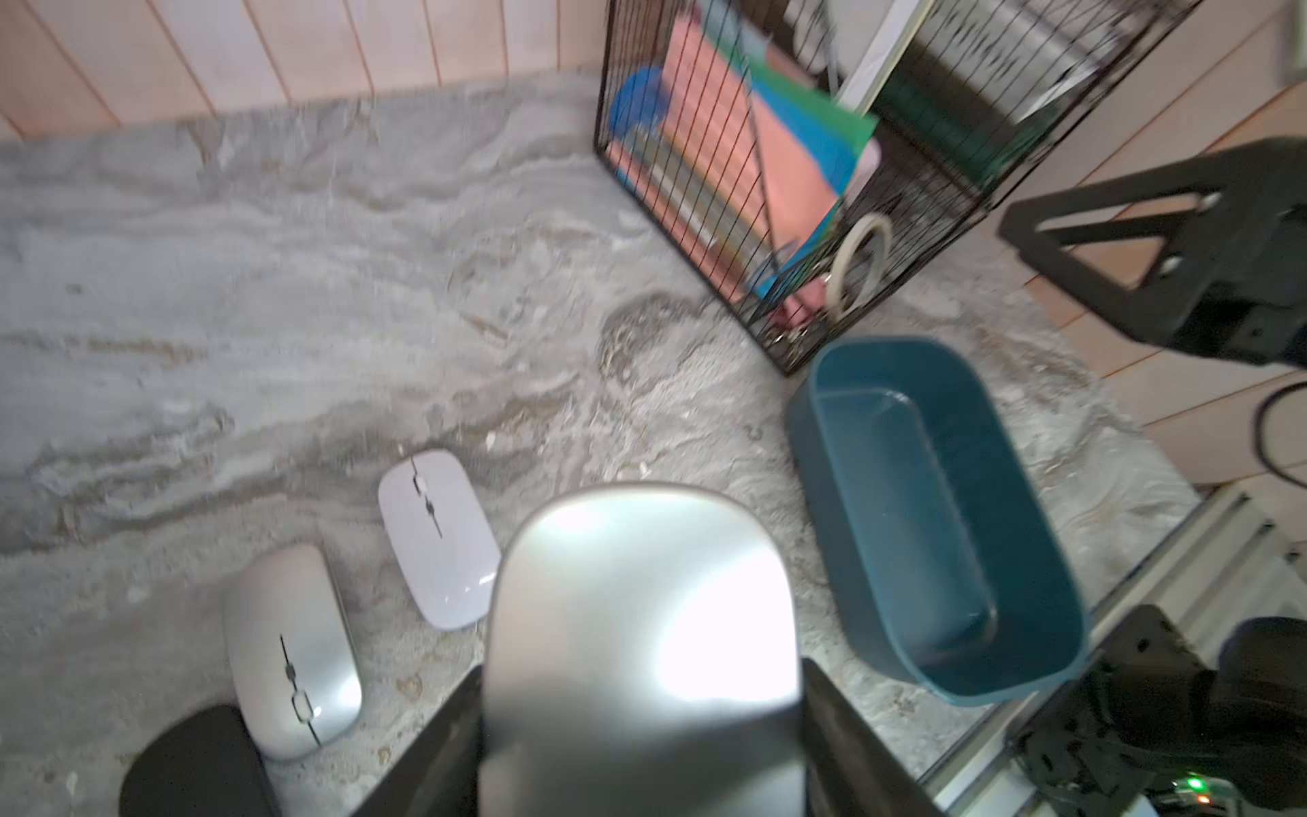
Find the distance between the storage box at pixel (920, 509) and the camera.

That's 39.0 centimetres.

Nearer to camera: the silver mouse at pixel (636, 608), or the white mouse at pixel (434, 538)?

The silver mouse.

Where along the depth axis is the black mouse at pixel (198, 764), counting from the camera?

Roughly 23.7 centimetres from the viewpoint.

